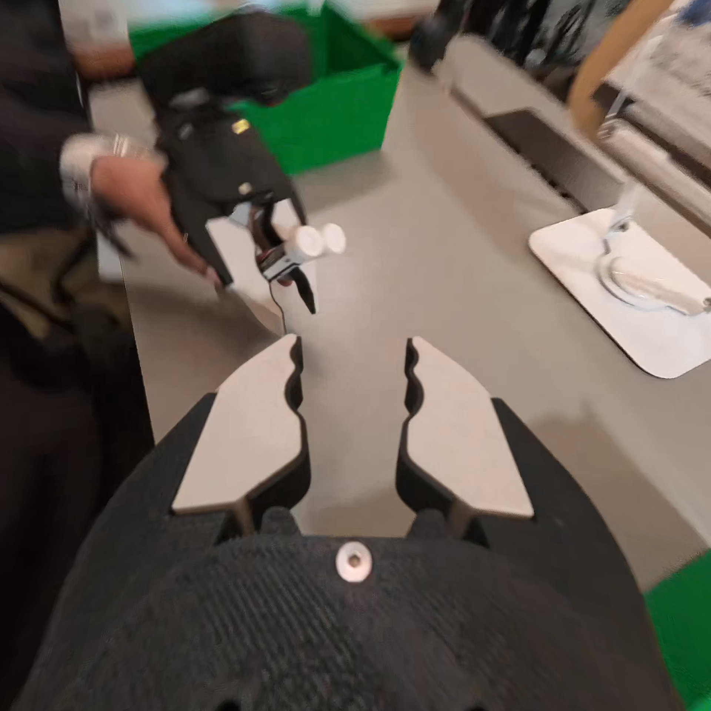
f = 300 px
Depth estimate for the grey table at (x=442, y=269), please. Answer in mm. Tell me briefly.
Looking through the camera, the grey table at (x=442, y=269) is about 364 mm away.
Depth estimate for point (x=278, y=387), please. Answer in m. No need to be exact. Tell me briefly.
In camera coordinates, point (x=278, y=387) has a depth of 0.10 m.
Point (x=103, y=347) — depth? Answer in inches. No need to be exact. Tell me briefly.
From the viewpoint of this photo, point (x=103, y=347) is 14 in away.
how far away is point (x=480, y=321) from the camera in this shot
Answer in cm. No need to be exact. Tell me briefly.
The depth of point (x=480, y=321) is 33 cm.
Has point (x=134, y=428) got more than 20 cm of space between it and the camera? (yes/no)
yes
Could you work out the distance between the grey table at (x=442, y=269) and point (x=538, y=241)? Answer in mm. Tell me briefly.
The distance separating the grey table at (x=442, y=269) and point (x=538, y=241) is roughly 140 mm.
